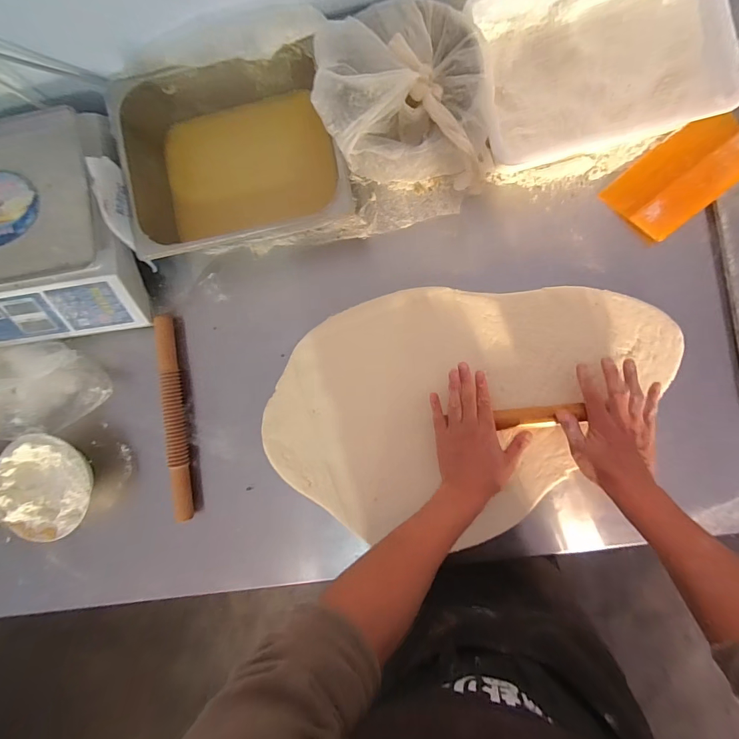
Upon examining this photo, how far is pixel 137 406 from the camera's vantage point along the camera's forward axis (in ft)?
2.35

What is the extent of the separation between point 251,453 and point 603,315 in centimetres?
60.5

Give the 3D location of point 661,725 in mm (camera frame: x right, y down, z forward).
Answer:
(994, 1211, 1361)

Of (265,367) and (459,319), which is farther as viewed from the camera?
(265,367)

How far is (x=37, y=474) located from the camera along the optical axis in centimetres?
67.7

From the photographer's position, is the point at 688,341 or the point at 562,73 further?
the point at 688,341

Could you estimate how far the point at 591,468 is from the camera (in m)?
0.54

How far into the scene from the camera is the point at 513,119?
54.2 centimetres

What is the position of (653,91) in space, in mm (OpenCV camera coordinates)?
(395, -386, 509)

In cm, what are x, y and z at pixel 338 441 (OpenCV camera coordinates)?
(-5.1, 11.8, 64.4)

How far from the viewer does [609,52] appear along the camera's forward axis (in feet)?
1.70

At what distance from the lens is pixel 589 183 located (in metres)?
0.57

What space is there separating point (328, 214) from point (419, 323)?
0.716 ft

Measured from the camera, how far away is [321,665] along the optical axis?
0.31 metres

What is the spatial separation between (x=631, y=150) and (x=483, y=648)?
0.71 meters

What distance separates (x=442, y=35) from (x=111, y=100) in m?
0.48

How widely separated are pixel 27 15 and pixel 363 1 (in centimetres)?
42.7

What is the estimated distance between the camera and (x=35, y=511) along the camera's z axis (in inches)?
25.91

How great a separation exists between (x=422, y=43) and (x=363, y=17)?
95mm

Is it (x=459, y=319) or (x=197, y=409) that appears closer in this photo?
(x=459, y=319)

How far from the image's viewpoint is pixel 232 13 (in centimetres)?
47.6
